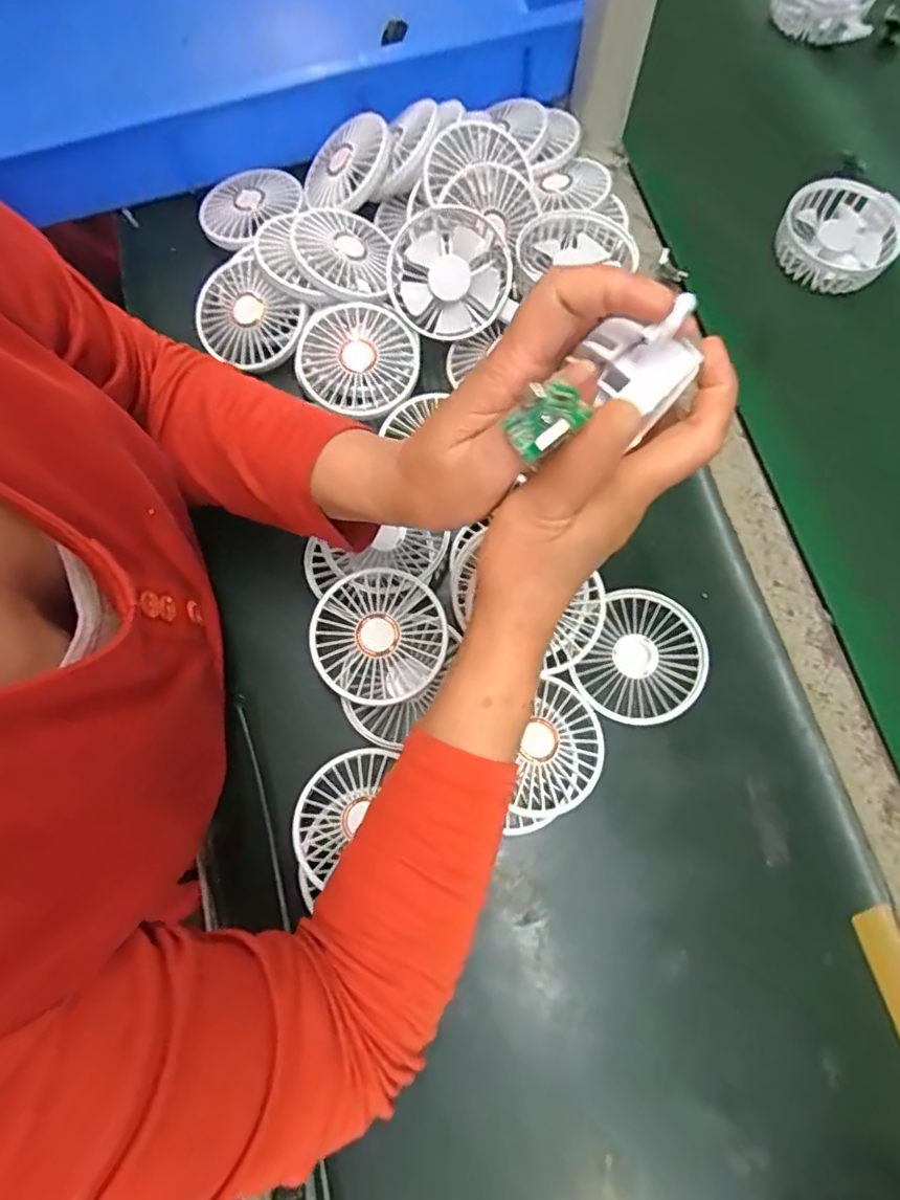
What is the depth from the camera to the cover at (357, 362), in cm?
45.8
